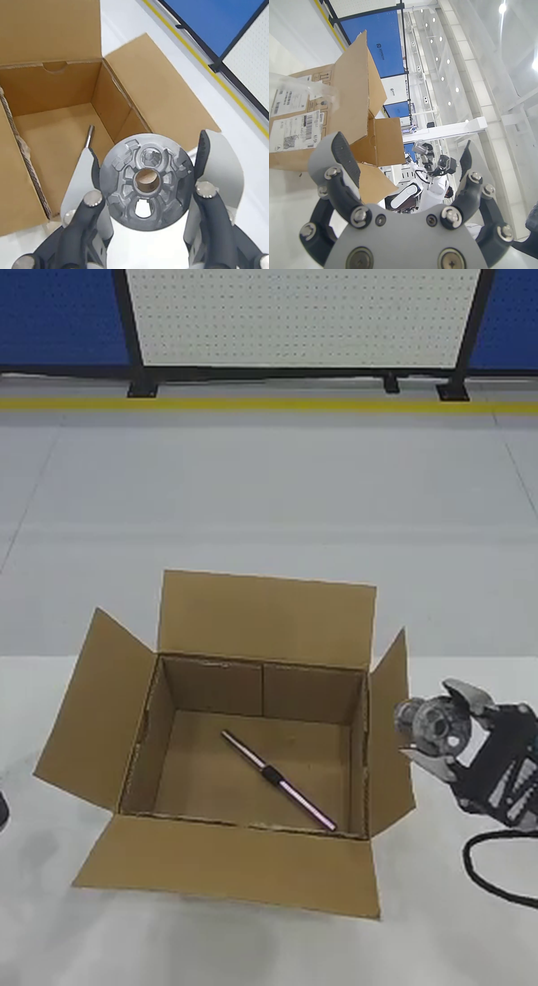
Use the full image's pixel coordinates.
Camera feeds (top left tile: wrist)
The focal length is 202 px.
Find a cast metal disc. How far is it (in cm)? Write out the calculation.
Pixel: (128, 172)
Edge pixels: (146, 133), (146, 231)
Span in the image = 231 - 133 = 98 px
Real span ≈ 5.5 cm
Depth = focal length · real span / span in the image = 202 · 5.5 / 98 = 11.3 cm
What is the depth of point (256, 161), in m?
1.776
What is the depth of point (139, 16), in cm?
224.8
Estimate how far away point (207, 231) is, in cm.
7.4
